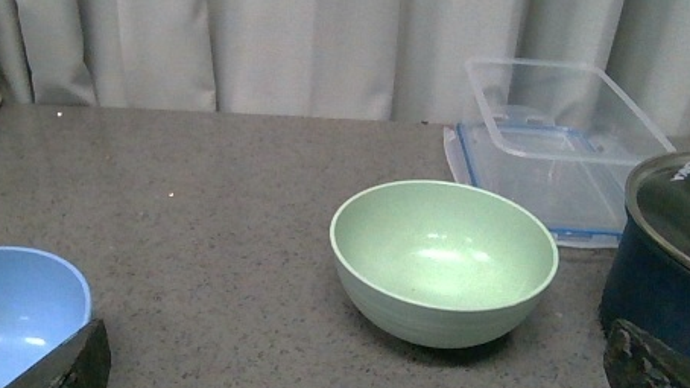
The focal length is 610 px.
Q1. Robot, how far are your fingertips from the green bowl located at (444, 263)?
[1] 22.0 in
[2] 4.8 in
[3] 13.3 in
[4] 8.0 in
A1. [3]

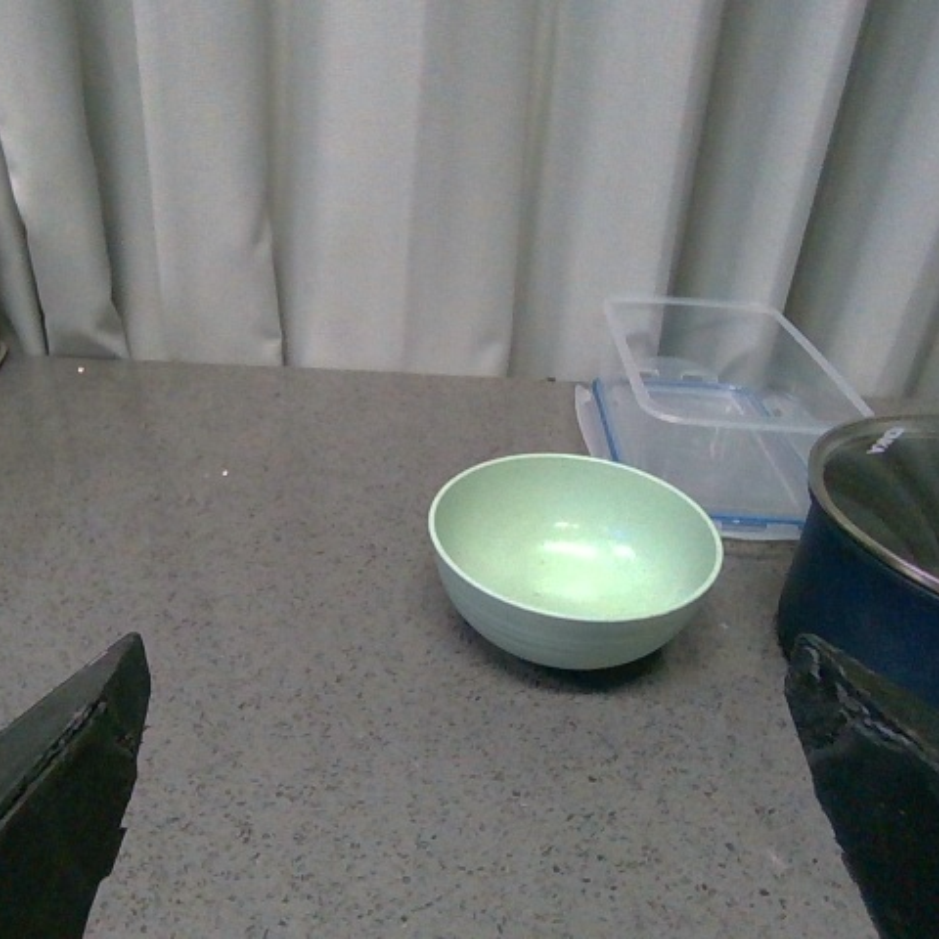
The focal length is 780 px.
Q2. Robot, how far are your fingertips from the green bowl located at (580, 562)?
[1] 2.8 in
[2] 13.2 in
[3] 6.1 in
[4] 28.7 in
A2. [2]

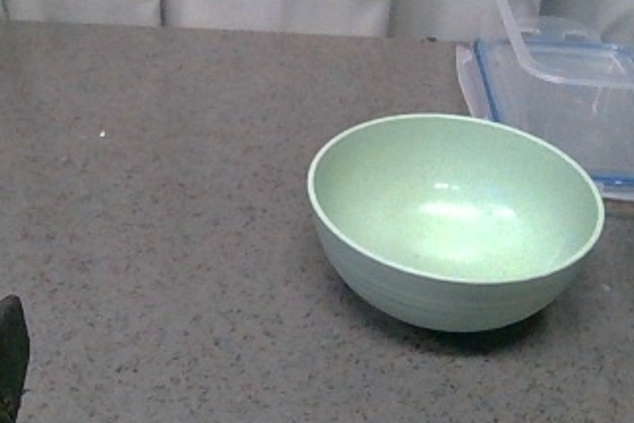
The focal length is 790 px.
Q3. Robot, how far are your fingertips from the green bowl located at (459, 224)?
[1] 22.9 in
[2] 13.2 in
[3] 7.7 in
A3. [2]

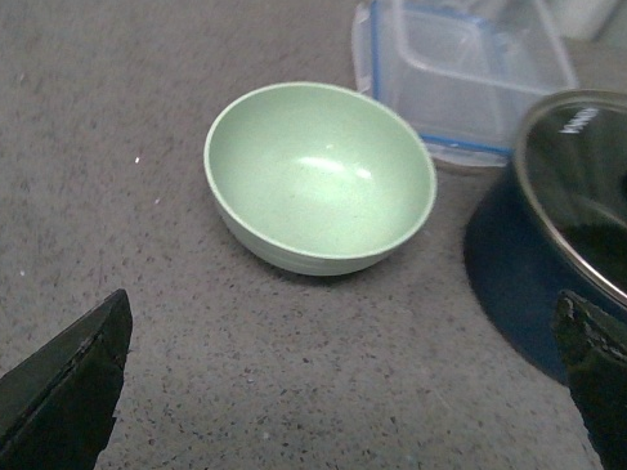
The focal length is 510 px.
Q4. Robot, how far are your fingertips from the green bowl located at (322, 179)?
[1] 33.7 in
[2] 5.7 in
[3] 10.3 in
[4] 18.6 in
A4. [3]

